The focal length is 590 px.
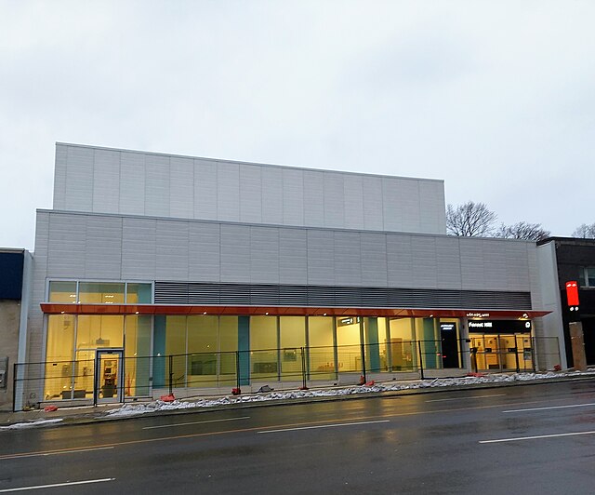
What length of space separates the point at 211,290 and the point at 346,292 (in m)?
7.16

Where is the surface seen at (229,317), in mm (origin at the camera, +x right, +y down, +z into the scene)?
(-3333, 3424, 28656)

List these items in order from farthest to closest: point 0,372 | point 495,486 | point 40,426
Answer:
1. point 0,372
2. point 40,426
3. point 495,486

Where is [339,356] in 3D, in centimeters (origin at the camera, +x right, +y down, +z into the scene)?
(216, 559, 3005)

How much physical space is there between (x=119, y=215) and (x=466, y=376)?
63.5ft

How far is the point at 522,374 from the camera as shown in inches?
1190

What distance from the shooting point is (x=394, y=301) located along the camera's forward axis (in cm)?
3172

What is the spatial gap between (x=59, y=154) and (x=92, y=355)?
42.8ft

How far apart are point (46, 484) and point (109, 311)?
17134 mm

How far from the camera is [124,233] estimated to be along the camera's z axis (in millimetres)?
27422

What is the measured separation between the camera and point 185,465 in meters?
10.4

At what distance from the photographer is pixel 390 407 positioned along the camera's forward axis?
61.7ft

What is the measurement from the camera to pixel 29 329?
24.9m

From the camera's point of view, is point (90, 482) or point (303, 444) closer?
point (90, 482)

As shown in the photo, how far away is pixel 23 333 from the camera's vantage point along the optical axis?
2438 cm

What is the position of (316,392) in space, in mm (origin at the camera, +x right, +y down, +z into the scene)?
(832, 6314, 25656)

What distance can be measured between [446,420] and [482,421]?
36.8 inches

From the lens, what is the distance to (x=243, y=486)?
8625 millimetres

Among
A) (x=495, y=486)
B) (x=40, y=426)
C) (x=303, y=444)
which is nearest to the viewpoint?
(x=495, y=486)

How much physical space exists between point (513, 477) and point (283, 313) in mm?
20902

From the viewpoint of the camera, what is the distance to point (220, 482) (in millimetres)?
8945

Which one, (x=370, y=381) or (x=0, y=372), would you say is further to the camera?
(x=370, y=381)

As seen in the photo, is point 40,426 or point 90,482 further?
point 40,426
